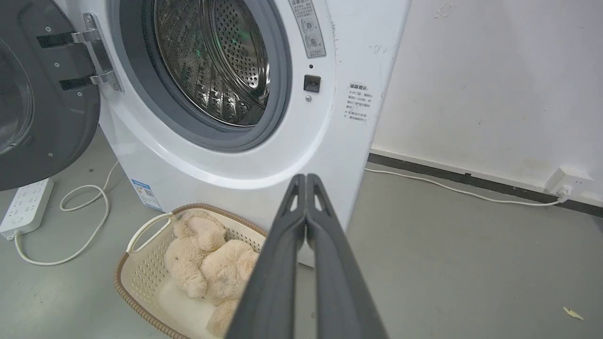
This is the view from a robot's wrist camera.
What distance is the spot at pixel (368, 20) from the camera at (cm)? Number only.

25.2

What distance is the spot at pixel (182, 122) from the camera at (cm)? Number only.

49.6

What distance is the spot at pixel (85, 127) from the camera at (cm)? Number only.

46.6

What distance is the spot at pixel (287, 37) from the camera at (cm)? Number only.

31.2

